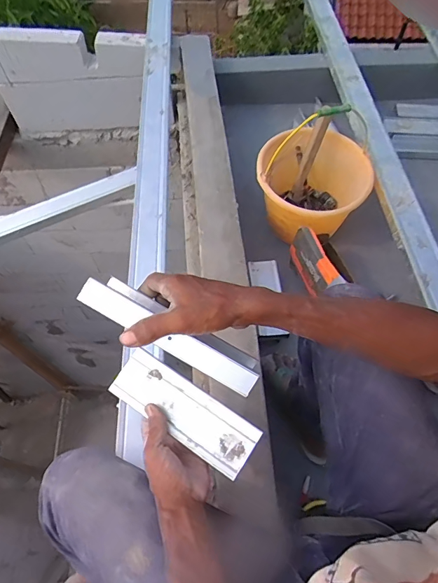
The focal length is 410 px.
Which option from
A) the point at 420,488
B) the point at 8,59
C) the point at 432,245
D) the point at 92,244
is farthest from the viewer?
the point at 92,244

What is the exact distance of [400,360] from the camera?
0.43 metres

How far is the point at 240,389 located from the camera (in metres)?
0.44

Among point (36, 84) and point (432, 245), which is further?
point (36, 84)

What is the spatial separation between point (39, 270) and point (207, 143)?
174.2cm

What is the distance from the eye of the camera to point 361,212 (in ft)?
3.54

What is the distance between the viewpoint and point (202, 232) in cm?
92.2

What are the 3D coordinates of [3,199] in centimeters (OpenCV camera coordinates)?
(-97.6, -41.9, 184.1)

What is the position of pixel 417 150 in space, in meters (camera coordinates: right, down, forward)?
(0.628, -0.446, 1.293)

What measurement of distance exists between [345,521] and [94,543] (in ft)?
1.06

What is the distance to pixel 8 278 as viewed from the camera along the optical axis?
98.43 inches

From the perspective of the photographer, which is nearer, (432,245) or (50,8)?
(432,245)

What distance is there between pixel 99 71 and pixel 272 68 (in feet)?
1.91

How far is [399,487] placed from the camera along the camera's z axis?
1.609 feet

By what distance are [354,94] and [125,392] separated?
3.893 feet

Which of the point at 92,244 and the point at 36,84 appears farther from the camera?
the point at 92,244

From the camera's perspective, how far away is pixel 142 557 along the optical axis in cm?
49.7

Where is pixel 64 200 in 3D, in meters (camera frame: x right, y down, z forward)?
(-0.457, -0.270, 1.205)

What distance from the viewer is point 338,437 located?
526 mm

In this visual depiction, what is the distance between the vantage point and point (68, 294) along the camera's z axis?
2.59 metres

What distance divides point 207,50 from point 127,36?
326 mm

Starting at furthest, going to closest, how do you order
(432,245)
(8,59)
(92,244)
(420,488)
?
(92,244)
(8,59)
(432,245)
(420,488)

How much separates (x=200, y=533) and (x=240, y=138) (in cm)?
122.5
